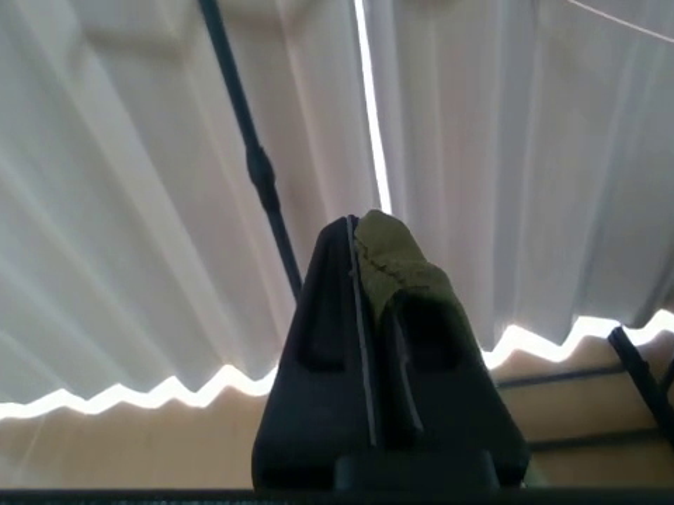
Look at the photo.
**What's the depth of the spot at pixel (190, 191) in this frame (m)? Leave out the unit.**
0.85

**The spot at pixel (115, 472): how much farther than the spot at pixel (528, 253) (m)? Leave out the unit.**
0.17

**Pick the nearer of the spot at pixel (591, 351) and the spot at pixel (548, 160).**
spot at pixel (548, 160)

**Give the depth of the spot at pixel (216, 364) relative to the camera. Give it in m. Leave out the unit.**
1.31

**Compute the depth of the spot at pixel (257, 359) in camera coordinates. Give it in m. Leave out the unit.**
1.25

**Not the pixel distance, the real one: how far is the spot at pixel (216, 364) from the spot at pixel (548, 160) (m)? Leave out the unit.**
1.00

